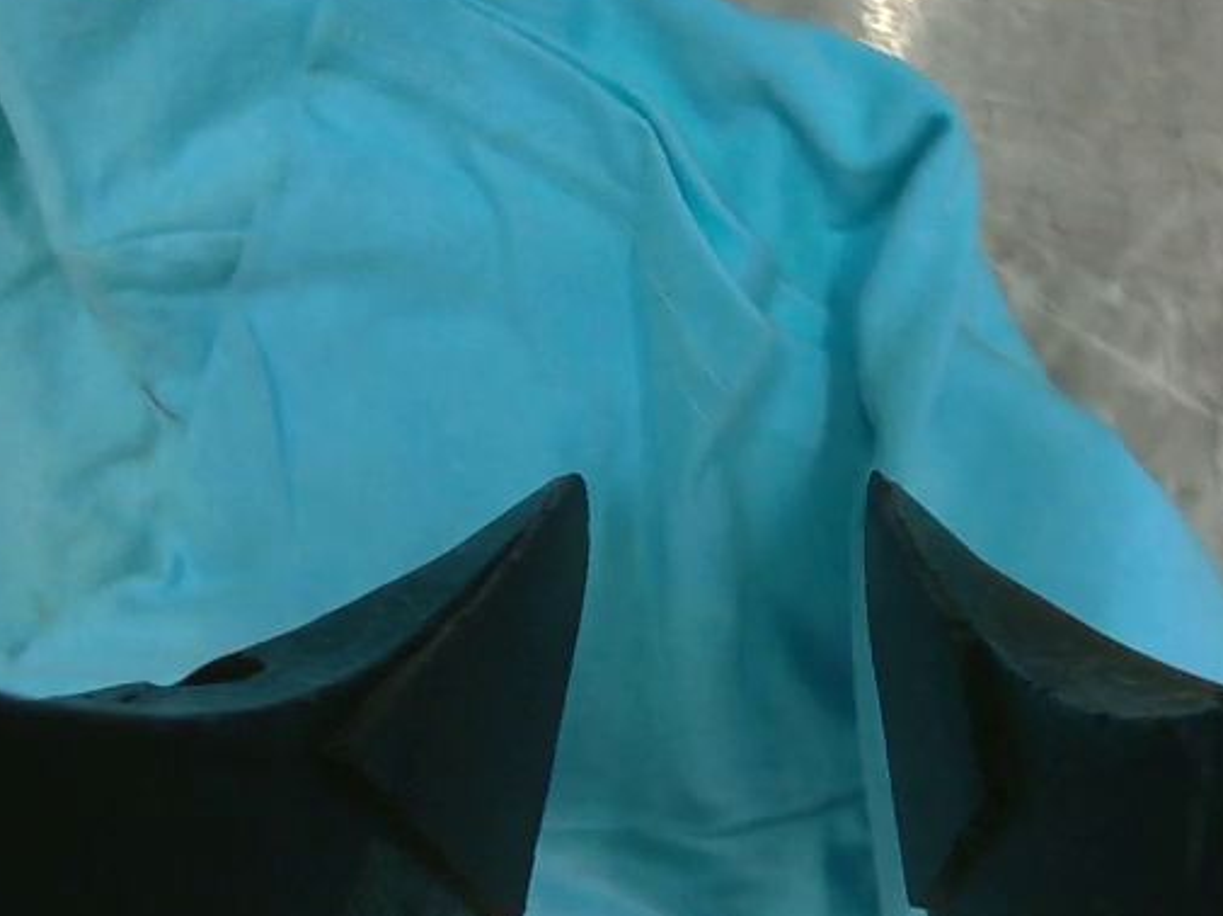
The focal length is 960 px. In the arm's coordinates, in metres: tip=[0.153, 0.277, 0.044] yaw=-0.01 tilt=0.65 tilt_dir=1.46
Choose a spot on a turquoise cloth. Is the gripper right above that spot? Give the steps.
Turquoise cloth: at (388, 207)
Spot straight below the gripper: (718, 471)
Gap right in the picture ≈ -0.054 m
Gap up in the picture ≈ 0.045 m
Picture right, in the arm's axes = (cos(yaw), sin(yaw)) = (cos(-0.01), sin(-0.01)) = (1.000, -0.010)
Picture up, in the arm's axes = (-sin(yaw), cos(yaw)) = (0.010, 1.000)
Move = gap right * picture right + gap up * picture up = -0.054 * (1.000, -0.010) + 0.045 * (0.010, 1.000) = (-0.054, 0.046) m
New position = tip + move = (0.153, 0.277) + (-0.054, 0.046) = (0.099, 0.323) m
Length of the move = sqrt((-0.054)^2 + 0.046^2) = 0.071 m
Lined up (within 0.02 m)? 0.071 >= 0.02, so no
